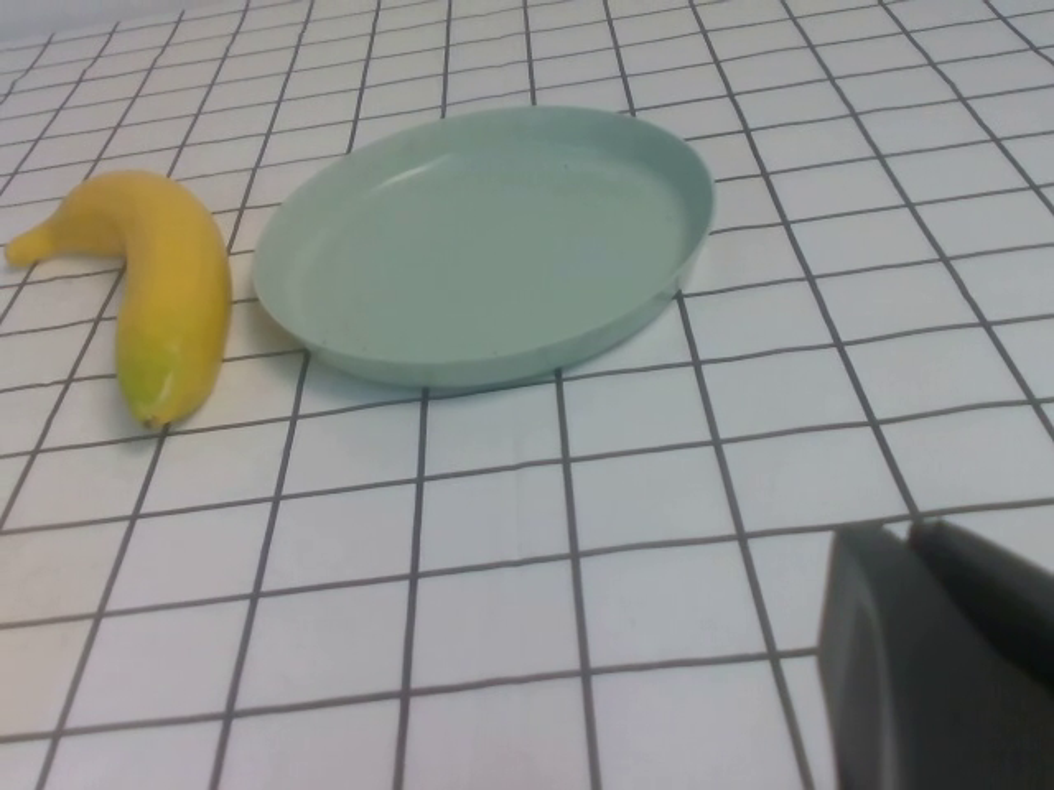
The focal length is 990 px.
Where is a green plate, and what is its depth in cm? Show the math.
Location: (478, 239)
Edge pixels: (260, 301), (716, 196)
Apparent span = √((716 - 260)² + (301 - 196)²) = 468 px
Actual span ≈ 17.4 cm
Distance = focal length × actual span / apparent span = 990 × 17.4 / 468 = 36.8 cm
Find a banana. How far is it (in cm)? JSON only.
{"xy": [173, 295], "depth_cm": 34.9}
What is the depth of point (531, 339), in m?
0.344
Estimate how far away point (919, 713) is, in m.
0.076
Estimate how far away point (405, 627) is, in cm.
26.9
